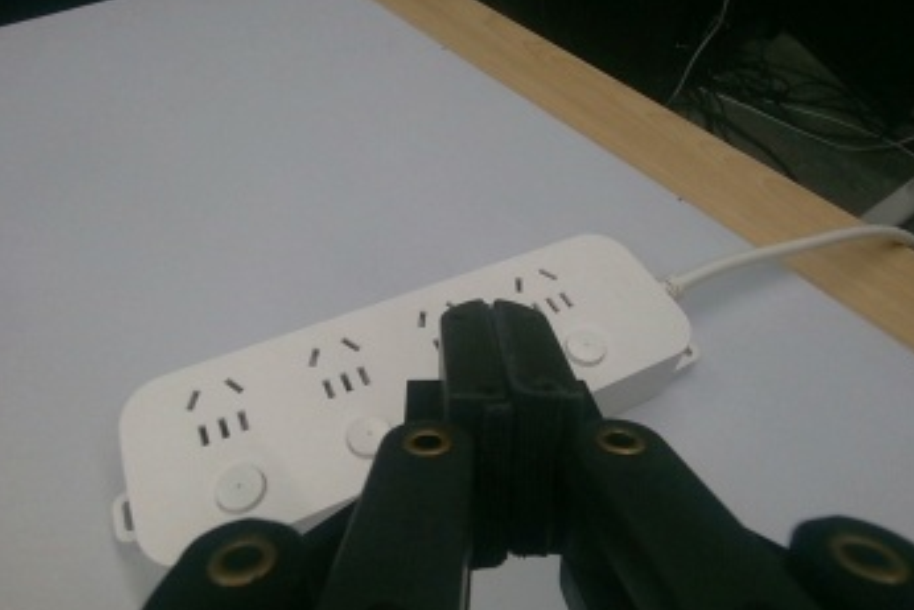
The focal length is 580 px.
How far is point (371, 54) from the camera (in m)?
0.39
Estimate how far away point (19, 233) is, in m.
0.27
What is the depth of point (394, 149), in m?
0.32
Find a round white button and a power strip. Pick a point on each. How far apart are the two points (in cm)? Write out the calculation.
Round white button: at (239, 489), depth ≈ 17.0 cm
Power strip: at (254, 429), depth ≈ 18.3 cm
Offset across the image ≈ 1.6 cm
Depth offset = 18.3 − 17.0 = 1.3 cm
Total distance = √(offset across the image² + depth offset²) = √(1.6² + 1.3²) = 2.1 cm
